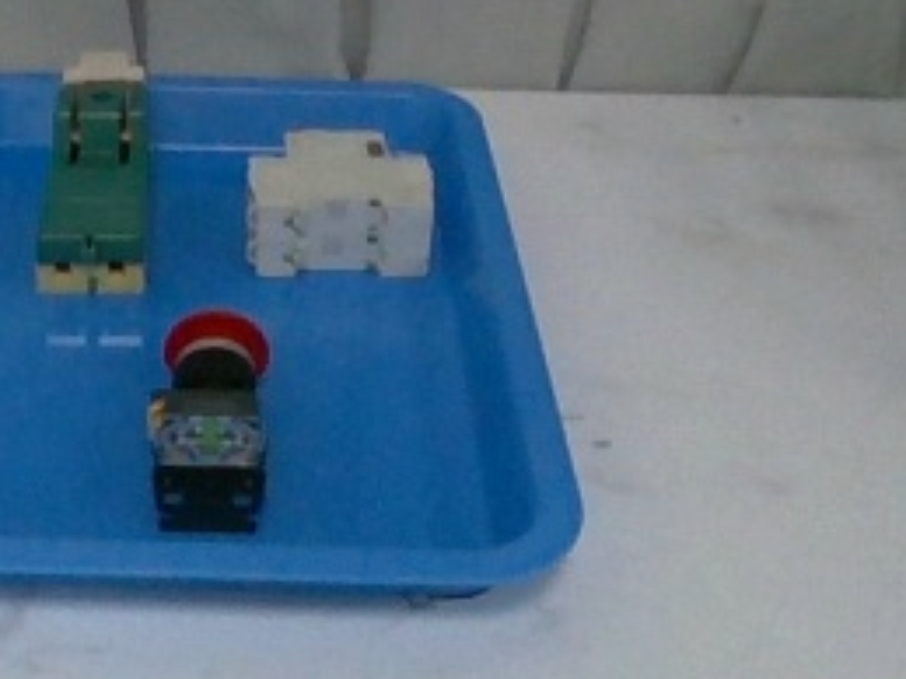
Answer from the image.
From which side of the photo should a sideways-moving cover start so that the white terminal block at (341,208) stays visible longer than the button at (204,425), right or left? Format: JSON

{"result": "left"}

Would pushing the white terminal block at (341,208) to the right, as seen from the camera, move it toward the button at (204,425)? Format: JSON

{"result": "no"}

